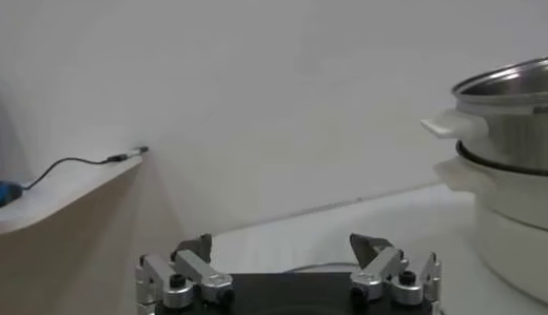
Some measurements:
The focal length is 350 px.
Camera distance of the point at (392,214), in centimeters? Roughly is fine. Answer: ~63 centimeters
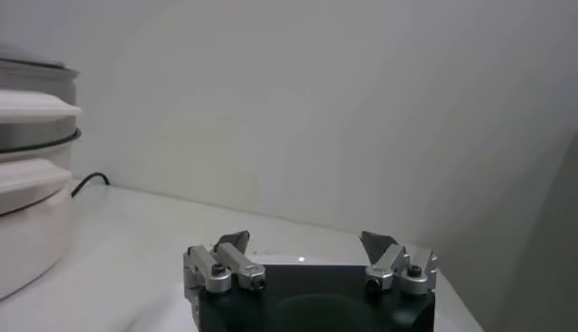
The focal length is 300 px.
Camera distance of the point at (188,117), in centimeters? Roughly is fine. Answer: ~57 centimeters
